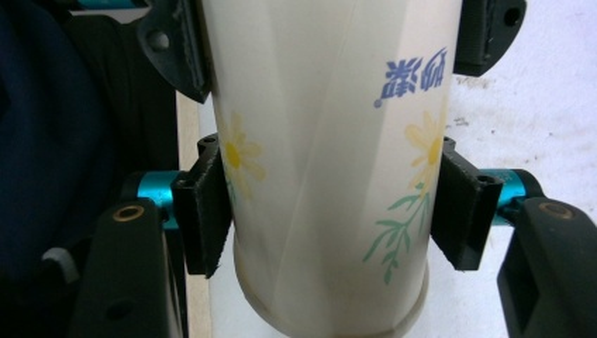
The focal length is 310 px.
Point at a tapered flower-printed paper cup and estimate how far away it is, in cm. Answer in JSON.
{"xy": [332, 66], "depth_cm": 5.8}
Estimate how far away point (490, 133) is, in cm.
19.2
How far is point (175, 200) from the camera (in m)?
0.08
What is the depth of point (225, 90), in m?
0.07
